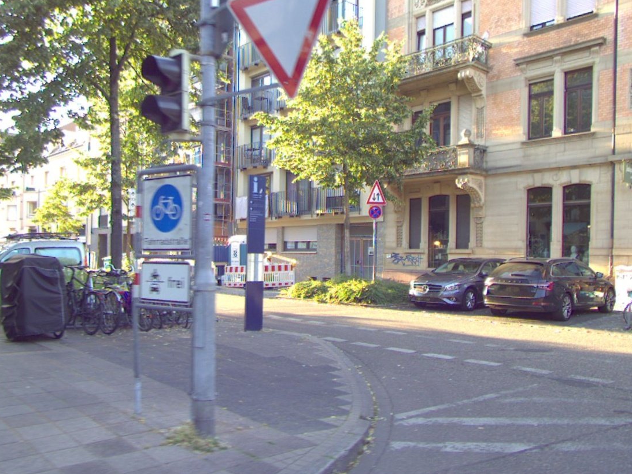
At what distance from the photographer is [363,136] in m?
19.9

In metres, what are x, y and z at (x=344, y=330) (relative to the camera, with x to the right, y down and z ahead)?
(0.52, 1.76, 11.25)

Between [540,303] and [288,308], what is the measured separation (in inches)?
241

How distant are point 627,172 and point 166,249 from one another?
18.1 meters

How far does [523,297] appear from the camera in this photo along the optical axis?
14269 millimetres

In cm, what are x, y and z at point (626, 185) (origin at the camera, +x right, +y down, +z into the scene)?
(955, -151, 1932)

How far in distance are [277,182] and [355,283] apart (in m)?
13.4

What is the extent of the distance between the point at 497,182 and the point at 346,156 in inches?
278

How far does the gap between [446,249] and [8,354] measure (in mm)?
19118

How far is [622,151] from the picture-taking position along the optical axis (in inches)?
764

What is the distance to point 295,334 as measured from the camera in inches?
381

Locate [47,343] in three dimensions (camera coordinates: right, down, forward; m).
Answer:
(-3.88, 1.47, 7.78)

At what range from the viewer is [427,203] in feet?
91.9

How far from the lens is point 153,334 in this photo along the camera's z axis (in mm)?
9172

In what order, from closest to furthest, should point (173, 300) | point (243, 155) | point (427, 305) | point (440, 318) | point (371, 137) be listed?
point (173, 300) → point (440, 318) → point (427, 305) → point (371, 137) → point (243, 155)

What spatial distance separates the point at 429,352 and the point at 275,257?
21.7 m

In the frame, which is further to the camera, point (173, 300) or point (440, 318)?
point (440, 318)

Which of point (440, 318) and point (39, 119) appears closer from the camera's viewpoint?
point (39, 119)

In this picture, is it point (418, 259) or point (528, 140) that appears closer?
point (528, 140)

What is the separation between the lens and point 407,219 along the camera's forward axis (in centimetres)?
2511

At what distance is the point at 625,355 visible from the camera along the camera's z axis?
9.23 m

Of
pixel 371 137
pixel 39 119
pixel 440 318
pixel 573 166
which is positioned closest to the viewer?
pixel 39 119

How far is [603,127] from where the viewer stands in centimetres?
2004
